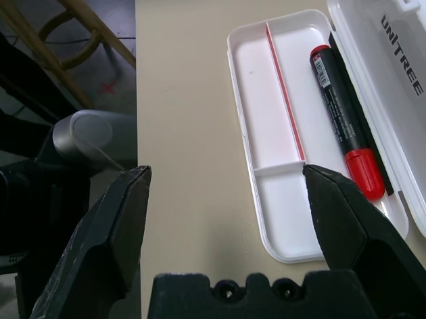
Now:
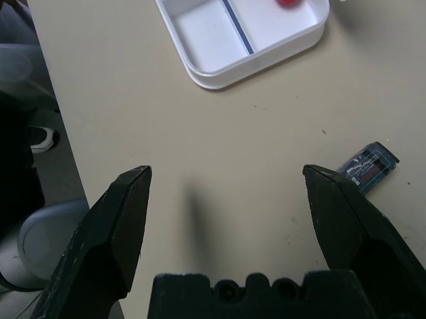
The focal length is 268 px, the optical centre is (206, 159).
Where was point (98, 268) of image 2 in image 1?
on the gripper
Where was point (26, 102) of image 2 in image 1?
[98, 163]
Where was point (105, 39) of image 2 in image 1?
[193, 179]
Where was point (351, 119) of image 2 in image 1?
out of view
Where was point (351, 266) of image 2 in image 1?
on the gripper
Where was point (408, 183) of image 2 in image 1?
out of view
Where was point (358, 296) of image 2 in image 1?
on the gripper
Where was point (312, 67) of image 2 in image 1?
hidden
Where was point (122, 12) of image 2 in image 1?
[214, 158]
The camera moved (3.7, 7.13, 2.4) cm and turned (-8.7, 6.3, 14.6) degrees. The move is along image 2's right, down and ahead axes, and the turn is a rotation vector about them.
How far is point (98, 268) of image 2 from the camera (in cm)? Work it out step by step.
Same point in image 1: it moves with the camera, so can't triangulate
Depth ≈ 7.6 cm
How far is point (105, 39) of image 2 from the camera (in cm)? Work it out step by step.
Same point in image 1: (193, 179)
Lens distortion: small
Corrected for the turn = (193, 179) rotated by (8.7, -6.3, -14.6) degrees = (164, 145)
Disparity in y = 145 - 39 = 106 px
Pixels from centre = 145 - 159 = -14 px
Depth = (focal length * move down - pixels from centre * move ahead) / disparity = (268 * 7.13 - (-14) * 2.4) / 106 = (1910.84 - (-33.6)) / 106 = 1944.44 / 106 = 18.3 cm
